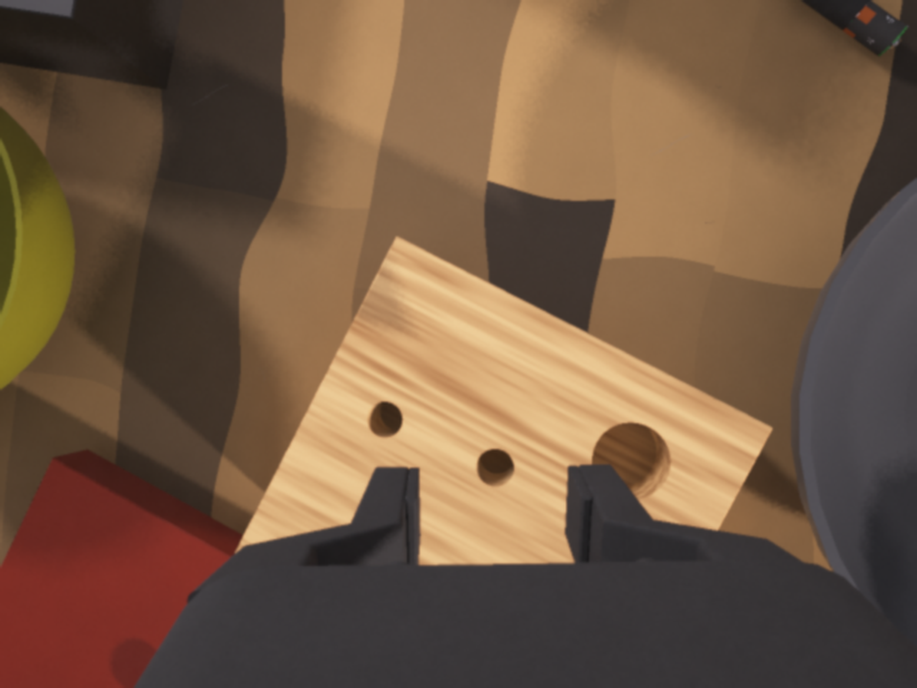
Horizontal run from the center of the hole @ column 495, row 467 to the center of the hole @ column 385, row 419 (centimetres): 3.4
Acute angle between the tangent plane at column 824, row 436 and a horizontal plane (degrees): 38
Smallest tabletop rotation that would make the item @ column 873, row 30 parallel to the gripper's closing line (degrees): 40
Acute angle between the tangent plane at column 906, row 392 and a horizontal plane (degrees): 2
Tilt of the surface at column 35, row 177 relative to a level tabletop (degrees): 84
